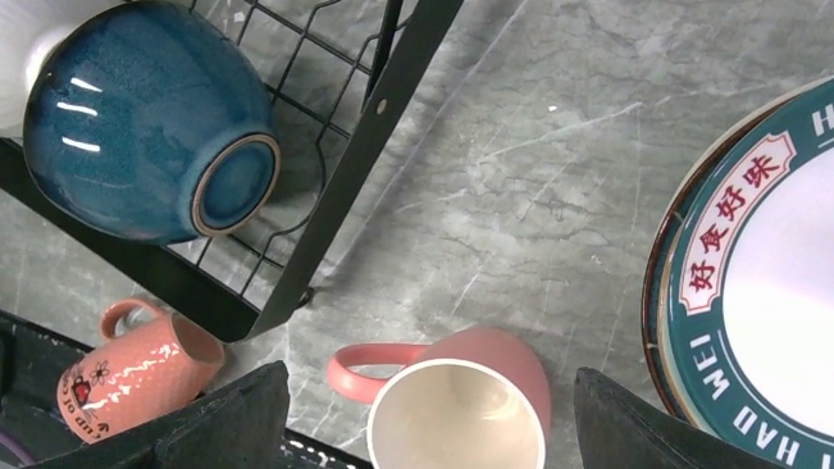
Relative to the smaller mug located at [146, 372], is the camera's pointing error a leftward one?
No
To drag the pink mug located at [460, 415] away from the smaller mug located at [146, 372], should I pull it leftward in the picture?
No
